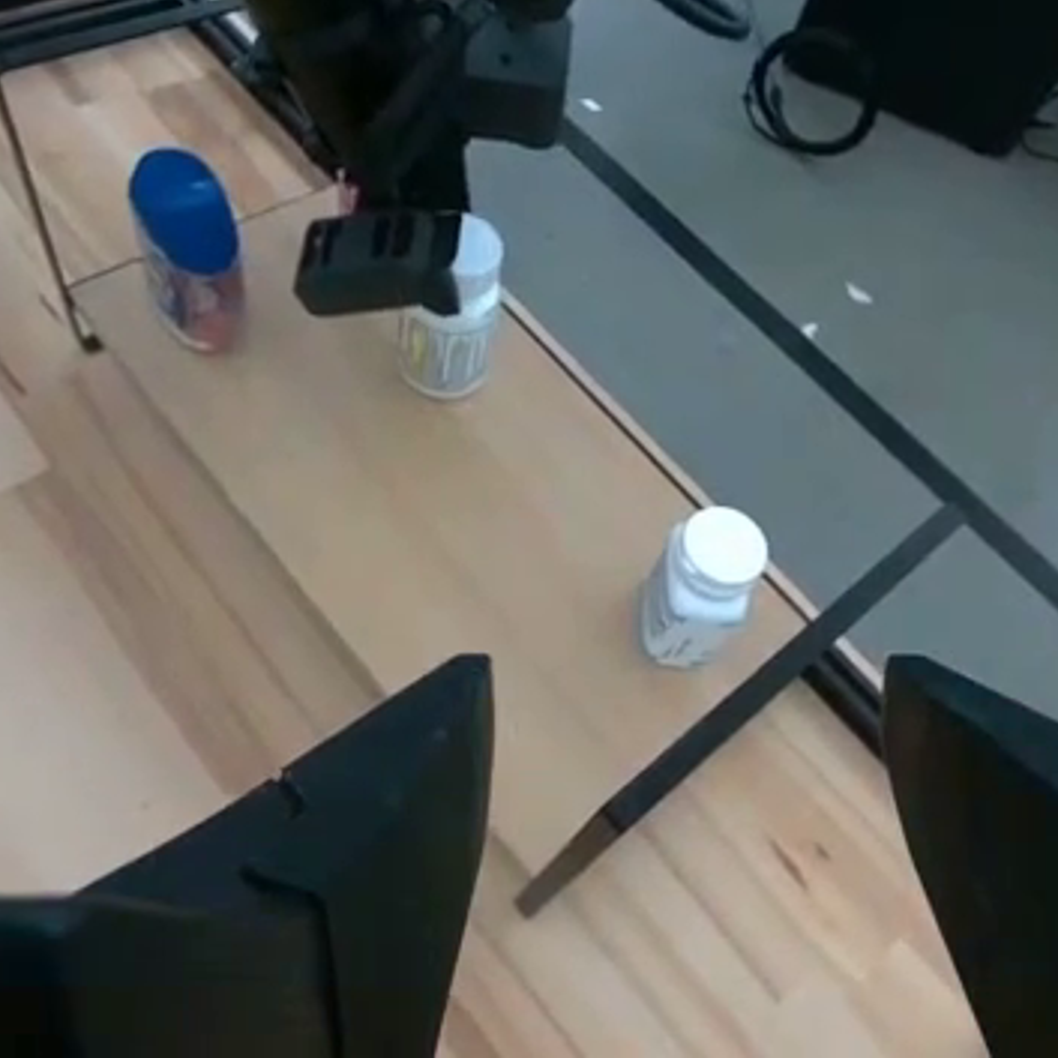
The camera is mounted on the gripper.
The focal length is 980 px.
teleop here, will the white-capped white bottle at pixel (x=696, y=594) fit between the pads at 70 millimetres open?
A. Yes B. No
A
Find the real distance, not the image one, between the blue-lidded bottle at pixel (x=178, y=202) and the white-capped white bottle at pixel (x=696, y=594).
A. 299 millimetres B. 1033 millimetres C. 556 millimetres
A
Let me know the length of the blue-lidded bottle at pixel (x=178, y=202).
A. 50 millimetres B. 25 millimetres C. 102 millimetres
C
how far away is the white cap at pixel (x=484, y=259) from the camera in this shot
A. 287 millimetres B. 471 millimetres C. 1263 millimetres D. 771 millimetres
B
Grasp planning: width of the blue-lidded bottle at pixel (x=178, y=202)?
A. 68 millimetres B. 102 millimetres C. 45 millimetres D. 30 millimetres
C
